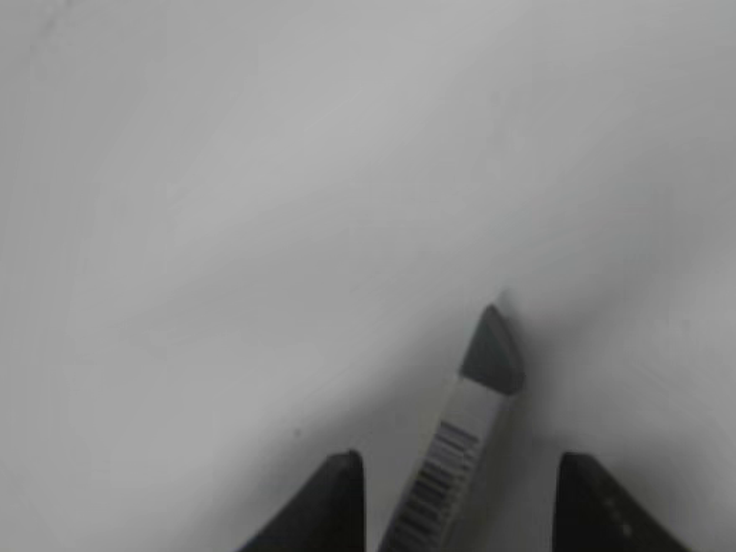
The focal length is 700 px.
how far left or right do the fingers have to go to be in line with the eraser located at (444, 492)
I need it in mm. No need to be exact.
2 mm left
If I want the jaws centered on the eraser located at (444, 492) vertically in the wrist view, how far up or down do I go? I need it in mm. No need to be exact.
4 mm up
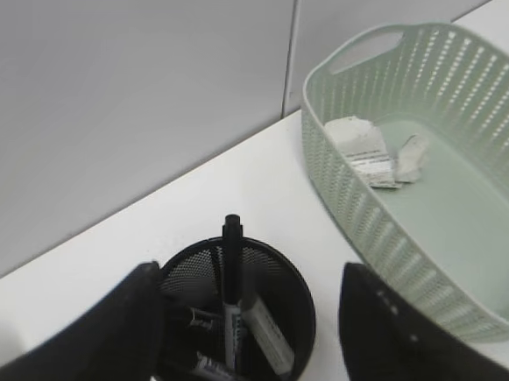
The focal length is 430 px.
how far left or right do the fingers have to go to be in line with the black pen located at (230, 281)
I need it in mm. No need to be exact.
8 mm left
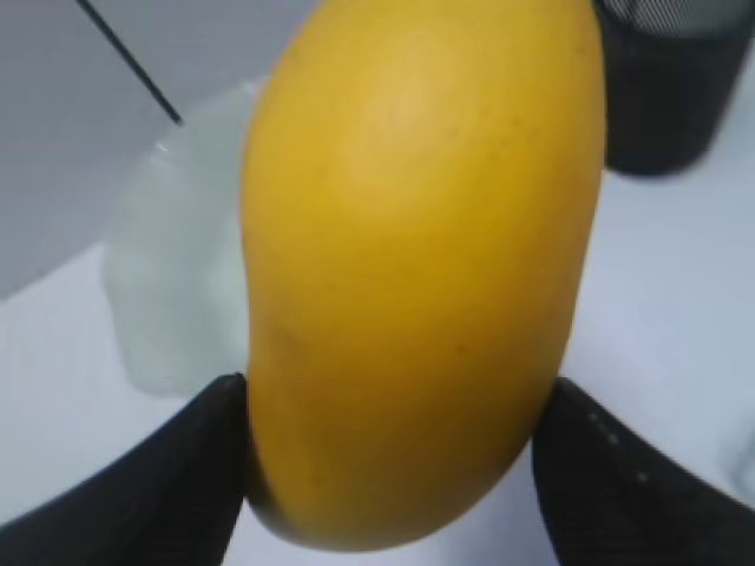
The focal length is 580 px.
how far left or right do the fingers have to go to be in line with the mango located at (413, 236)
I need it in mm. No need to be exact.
2 mm right
